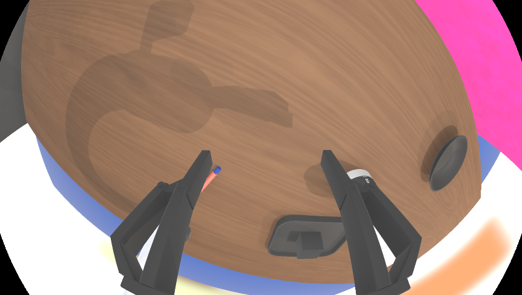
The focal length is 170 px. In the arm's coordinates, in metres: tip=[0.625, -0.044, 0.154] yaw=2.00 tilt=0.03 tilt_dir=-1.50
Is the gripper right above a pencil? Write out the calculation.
Pencil: at (211, 176)
Spot straight below the gripper: (267, 130)
Offset right in the image ≈ -0.072 m
Offset up in the image ≈ -0.062 m
Image right, in the arm's axes = (cos(yaw), sin(yaw)) = (cos(2.00), sin(2.00)) = (-0.416, 0.909)
Image up, in the arm's axes = (-sin(yaw), cos(yaw)) = (-0.909, -0.416)
Move = offset right × image right + offset up × image up = -0.072 × (-0.416, 0.909) + (-0.062) × (-0.909, -0.416) = (0.086, -0.040) m
Target = tip + move = (0.625, -0.044) + (0.086, -0.040) = (0.711, -0.084) m
Distance to move = √(0.086² + (-0.040)²) = 0.095 m
Lined up (within 0.02 m)? 0.095 ≥ 0.02, so no
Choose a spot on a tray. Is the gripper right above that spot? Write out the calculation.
Tray: at (294, 229)
Spot straight below the gripper: (267, 130)
Offset right in the image ≈ 0.049 m
Offset up in the image ≈ -0.180 m
Image right, in the arm's axes = (cos(yaw), sin(yaw)) = (cos(2.00), sin(2.00)) = (-0.416, 0.909)
Image up, in the arm's axes = (-sin(yaw), cos(yaw)) = (-0.909, -0.416)
Move = offset right × image right + offset up × image up = 0.049 × (-0.416, 0.909) + (-0.180) × (-0.909, -0.416) = (0.143, 0.119) m
Target = tip + move = (0.625, -0.044) + (0.143, 0.119) = (0.768, 0.075) m
Distance to move = √(0.143² + 0.119²) = 0.186 m
Lined up (within 0.02 m)? 0.186 ≥ 0.02, so no
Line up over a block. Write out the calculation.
Block: at (309, 245)
Spot straight below the gripper: (267, 130)
Offset right in the image ≈ 0.073 m
Offset up in the image ≈ -0.189 m
Image right, in the arm's axes = (cos(yaw), sin(yaw)) = (cos(2.00), sin(2.00)) = (-0.416, 0.909)
Image up, in the arm's axes = (-sin(yaw), cos(yaw)) = (-0.909, -0.416)
Move = offset right × image right + offset up × image up = 0.073 × (-0.416, 0.909) + (-0.189) × (-0.909, -0.416) = (0.141, 0.145) m
Target = tip + move = (0.625, -0.044) + (0.141, 0.145) = (0.766, 0.101) m
Distance to move = √(0.141² + 0.145²) = 0.202 m
Lined up already (within 0.02 m)? 0.202 ≥ 0.02, so no
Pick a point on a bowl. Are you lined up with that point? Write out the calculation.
Bowl: at (447, 162)
Spot straight below the gripper: (267, 130)
Offset right in the image ≈ 0.351 m
Offset up in the image ≈ -0.045 m
Image right, in the arm's axes = (cos(yaw), sin(yaw)) = (cos(2.00), sin(2.00)) = (-0.416, 0.909)
Image up, in the arm's axes = (-sin(yaw), cos(yaw)) = (-0.909, -0.416)
Move = offset right × image right + offset up × image up = 0.351 × (-0.416, 0.909) + (-0.045) × (-0.909, -0.416) = (-0.105, 0.338) m
Target = tip + move = (0.625, -0.044) + (-0.105, 0.338) = (0.520, 0.294) m
Distance to move = √((-0.105)² + 0.338²) = 0.354 m
Lined up (within 0.02 m)? 0.354 ≥ 0.02, so no
